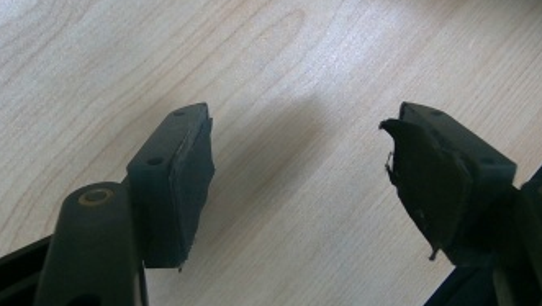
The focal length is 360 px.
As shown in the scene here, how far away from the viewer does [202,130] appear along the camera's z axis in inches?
3.70

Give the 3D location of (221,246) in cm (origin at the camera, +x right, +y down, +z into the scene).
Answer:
(-1.8, 3.4, 13.1)

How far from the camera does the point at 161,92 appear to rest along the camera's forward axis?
0.381 ft

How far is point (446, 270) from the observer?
0.157 m

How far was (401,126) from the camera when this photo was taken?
10.0 centimetres

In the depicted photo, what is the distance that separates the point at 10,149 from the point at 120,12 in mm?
54

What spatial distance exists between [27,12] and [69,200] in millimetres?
68

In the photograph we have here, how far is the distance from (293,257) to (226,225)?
0.098ft

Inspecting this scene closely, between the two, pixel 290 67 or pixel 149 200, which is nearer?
pixel 149 200

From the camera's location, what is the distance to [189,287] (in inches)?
5.19

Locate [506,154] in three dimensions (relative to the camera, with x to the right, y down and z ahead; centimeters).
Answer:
(10.4, 0.1, 15.3)

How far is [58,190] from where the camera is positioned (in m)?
0.115

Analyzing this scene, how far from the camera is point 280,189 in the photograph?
132 millimetres

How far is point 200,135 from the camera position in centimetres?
9.3

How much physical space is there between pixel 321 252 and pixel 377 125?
55mm

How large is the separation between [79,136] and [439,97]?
132mm

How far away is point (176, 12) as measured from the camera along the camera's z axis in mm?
112

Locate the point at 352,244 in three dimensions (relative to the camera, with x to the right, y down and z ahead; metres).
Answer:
(0.033, 0.037, 0.144)

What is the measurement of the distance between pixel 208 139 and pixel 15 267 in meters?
0.052

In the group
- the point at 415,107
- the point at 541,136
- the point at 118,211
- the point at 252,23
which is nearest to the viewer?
the point at 118,211

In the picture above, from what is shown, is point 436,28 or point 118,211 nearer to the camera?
point 118,211

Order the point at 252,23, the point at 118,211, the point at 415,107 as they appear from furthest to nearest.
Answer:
1. the point at 252,23
2. the point at 415,107
3. the point at 118,211

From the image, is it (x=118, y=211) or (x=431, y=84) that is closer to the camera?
(x=118, y=211)
